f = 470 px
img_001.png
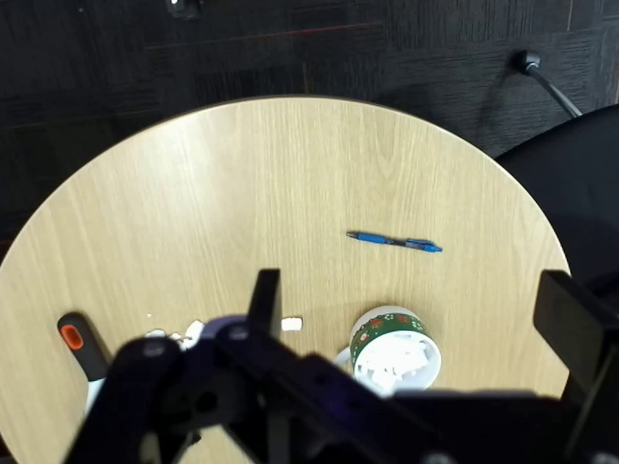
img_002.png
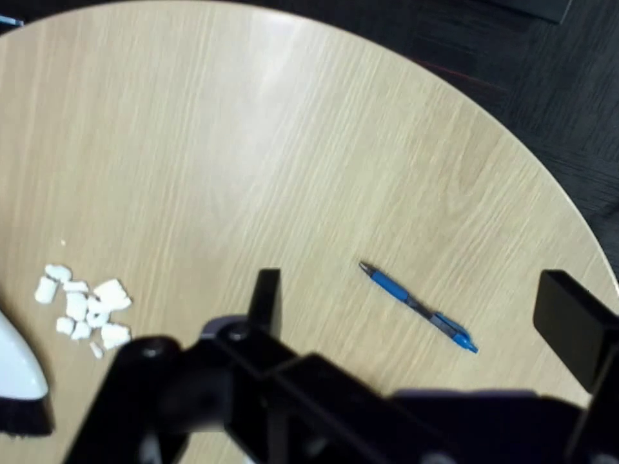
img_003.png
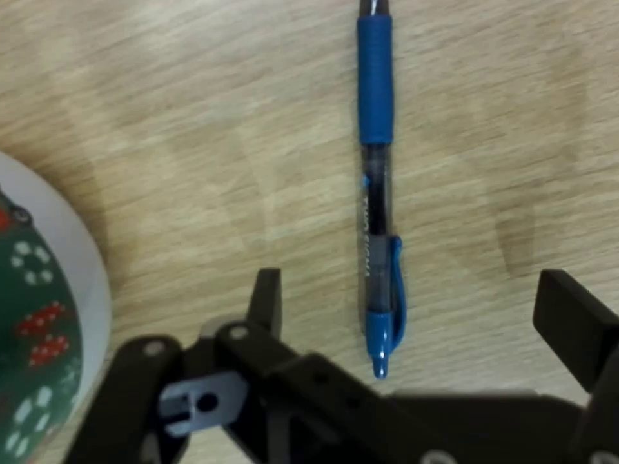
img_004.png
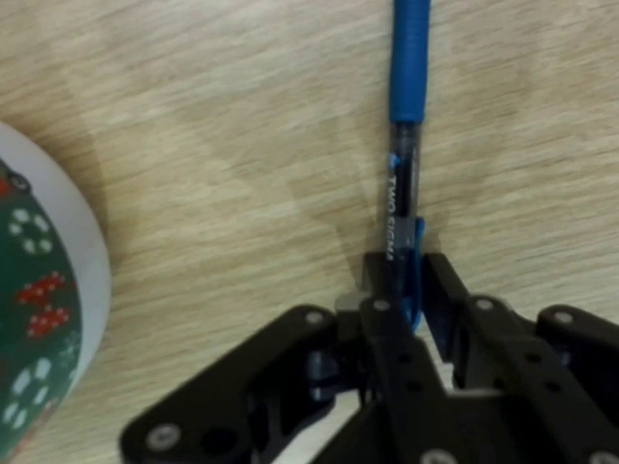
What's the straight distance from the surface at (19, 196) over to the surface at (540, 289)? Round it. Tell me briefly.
About 17 cm apart.

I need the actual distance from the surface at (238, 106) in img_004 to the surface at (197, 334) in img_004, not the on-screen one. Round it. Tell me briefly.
Around 9 cm, point to point.

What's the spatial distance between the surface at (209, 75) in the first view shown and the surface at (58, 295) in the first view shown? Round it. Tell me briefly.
About 77 cm apart.

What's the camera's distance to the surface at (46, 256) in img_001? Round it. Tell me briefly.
Estimated at 63 cm.

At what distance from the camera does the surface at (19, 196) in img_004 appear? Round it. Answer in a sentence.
The surface at (19, 196) in img_004 sits about 13 cm away.

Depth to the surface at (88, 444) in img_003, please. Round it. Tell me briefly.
Estimated at 8 cm.

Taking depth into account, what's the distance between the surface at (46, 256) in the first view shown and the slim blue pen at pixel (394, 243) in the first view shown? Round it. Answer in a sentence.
I get 47 cm.

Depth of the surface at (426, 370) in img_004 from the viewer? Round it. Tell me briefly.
9 cm.

